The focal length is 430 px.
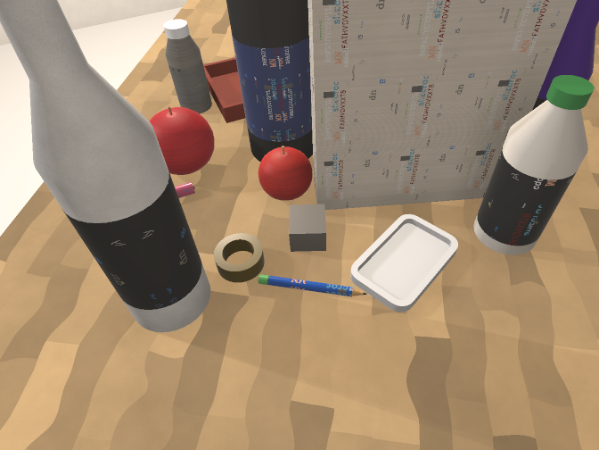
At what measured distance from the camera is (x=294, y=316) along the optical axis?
40.5cm

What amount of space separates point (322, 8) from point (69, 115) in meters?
0.20

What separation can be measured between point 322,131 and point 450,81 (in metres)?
0.12

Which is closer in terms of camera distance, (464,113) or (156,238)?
(156,238)

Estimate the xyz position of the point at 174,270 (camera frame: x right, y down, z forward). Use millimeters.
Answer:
(-100, 36, 351)

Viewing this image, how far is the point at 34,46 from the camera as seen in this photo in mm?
225

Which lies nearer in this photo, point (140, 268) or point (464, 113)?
point (140, 268)

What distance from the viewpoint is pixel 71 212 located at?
0.29 m

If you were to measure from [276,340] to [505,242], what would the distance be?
24.8 cm

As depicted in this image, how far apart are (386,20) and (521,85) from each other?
14.6 centimetres

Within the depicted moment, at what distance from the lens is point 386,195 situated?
19.01 inches

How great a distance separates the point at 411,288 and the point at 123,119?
0.29 m

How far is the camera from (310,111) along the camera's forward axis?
51.2 centimetres

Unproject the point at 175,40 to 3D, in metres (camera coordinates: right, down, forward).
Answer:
(-0.161, -0.238, 0.565)

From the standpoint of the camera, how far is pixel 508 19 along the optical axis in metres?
0.34

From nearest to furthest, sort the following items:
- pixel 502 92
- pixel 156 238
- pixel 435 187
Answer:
pixel 156 238 < pixel 502 92 < pixel 435 187

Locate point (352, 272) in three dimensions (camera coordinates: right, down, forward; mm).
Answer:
(52, 47, 422)

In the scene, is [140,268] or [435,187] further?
[435,187]

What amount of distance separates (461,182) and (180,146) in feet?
1.04

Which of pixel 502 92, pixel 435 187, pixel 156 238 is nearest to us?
pixel 156 238

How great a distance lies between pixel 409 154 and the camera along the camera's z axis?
43.9 cm

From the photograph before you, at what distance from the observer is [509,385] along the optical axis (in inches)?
13.84

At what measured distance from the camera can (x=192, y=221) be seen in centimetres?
49.3
